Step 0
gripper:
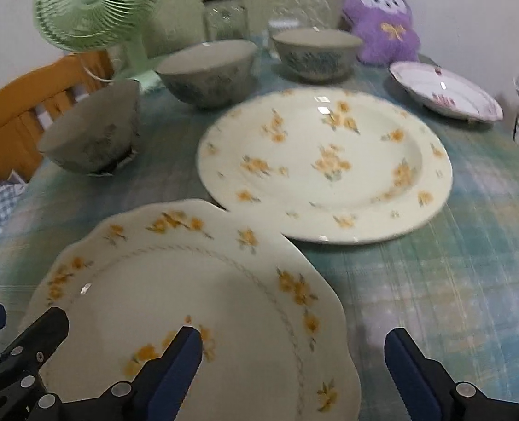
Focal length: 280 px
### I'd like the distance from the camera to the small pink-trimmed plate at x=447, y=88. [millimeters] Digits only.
350

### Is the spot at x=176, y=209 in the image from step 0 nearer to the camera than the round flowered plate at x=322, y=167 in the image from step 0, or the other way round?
spot at x=176, y=209 in the image from step 0

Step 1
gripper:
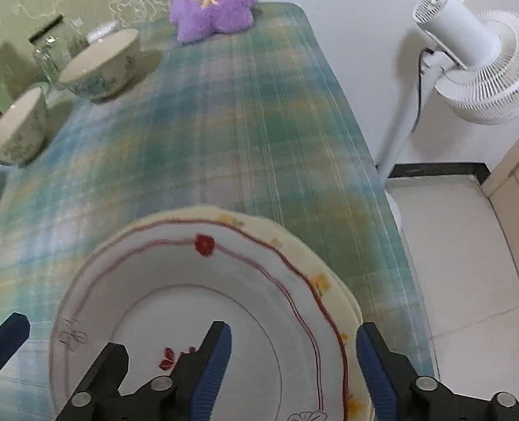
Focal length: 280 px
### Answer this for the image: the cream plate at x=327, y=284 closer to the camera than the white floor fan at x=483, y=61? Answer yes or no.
yes

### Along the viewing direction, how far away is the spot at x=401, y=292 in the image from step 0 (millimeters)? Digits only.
159

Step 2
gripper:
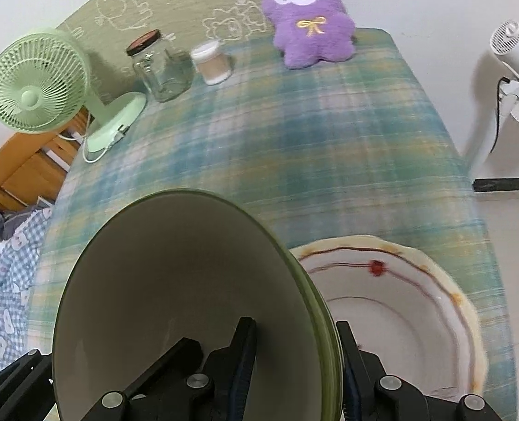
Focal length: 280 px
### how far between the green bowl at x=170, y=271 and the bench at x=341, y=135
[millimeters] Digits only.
273

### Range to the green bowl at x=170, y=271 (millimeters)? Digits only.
123

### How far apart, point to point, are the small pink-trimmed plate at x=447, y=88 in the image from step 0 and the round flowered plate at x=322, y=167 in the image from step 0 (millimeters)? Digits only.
313

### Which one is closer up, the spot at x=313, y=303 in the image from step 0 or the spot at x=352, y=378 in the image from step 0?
spot at x=352, y=378 in the image from step 0

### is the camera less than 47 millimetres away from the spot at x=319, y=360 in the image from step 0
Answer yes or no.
no

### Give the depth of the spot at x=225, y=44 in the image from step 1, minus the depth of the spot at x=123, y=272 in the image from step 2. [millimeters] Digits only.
243

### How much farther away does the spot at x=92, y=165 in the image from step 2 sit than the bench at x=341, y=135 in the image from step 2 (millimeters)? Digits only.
176

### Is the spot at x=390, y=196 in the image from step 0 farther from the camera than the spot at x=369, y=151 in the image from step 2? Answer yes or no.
no

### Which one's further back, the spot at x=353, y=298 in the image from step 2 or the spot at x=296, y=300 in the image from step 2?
spot at x=353, y=298 in the image from step 2

